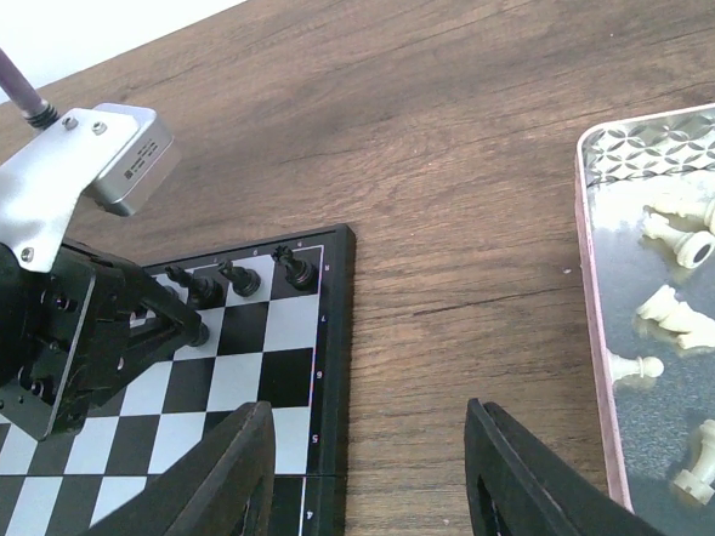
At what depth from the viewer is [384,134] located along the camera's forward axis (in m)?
0.336

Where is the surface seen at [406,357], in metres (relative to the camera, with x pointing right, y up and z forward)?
(0.026, -0.047, 0.252)

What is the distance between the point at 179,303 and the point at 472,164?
0.191 meters

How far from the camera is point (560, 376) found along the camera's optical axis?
0.219 meters

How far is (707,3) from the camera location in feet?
0.932

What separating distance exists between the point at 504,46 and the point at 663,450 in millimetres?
272

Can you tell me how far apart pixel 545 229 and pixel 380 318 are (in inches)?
4.03

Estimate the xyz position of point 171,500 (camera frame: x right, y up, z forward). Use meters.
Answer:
(-0.023, -0.029, 0.059)

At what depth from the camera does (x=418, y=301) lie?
0.264 meters

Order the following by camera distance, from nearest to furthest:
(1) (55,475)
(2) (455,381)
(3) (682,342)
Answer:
(3) (682,342)
(2) (455,381)
(1) (55,475)

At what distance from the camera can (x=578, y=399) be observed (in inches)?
8.32

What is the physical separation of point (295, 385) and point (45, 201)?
142 millimetres

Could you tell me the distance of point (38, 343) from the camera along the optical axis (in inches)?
6.91

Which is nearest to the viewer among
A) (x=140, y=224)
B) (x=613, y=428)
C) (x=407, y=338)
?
(x=613, y=428)

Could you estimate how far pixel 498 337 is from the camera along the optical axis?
0.781ft

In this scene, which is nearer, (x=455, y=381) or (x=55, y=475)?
(x=455, y=381)

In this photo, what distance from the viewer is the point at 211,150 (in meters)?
0.403

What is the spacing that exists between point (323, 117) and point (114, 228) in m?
0.203

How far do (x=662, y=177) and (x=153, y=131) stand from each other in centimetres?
24.6

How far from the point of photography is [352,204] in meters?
0.316

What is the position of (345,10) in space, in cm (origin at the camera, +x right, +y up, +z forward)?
(-1.1, 23.7, 42.9)

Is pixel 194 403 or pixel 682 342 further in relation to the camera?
pixel 194 403
